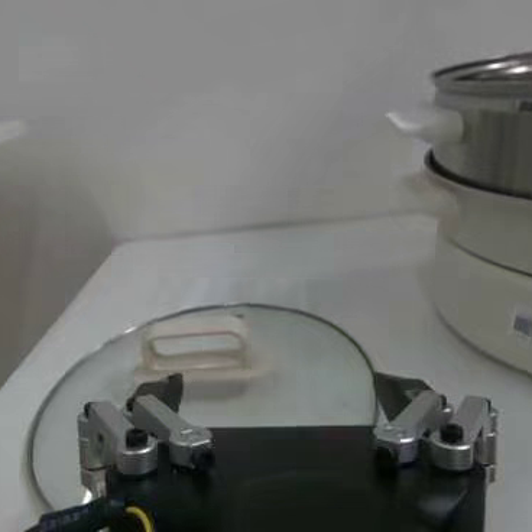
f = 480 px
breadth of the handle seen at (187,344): 4.2 cm
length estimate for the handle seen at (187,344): 8.5 cm
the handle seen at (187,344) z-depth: 38.5 cm
